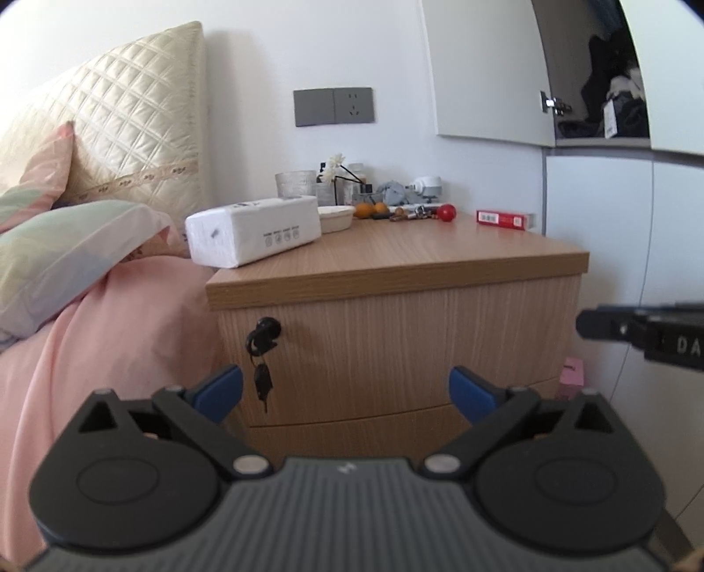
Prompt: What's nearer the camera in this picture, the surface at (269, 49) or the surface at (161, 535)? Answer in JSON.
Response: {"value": "surface at (161, 535)"}

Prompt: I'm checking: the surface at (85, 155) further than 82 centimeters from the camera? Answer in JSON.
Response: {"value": false}

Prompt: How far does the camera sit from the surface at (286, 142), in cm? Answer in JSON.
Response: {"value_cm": 63.3}

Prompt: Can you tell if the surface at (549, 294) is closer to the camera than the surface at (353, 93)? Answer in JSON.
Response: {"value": true}

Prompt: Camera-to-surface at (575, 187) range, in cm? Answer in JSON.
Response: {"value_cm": 61.5}

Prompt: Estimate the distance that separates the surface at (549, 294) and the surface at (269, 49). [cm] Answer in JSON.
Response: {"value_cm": 70.8}

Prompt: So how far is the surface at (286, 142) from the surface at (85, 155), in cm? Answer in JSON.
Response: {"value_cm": 43.6}

